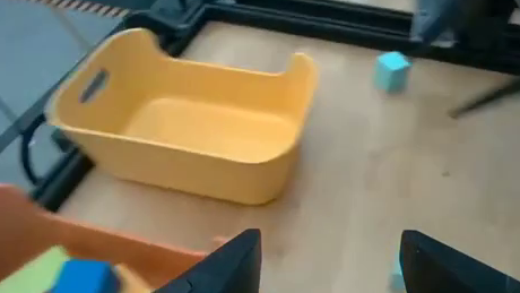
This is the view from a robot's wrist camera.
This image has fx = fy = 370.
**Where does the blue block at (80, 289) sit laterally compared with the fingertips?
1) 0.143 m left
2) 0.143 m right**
1

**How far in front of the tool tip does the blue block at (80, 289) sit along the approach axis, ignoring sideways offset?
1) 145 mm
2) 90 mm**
2

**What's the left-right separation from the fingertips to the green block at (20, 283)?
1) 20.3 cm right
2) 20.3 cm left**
2

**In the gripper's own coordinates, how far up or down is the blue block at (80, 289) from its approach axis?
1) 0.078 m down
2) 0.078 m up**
1

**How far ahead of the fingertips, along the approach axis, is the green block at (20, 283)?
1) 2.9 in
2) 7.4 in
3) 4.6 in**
3

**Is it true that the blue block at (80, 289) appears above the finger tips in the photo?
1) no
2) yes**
1

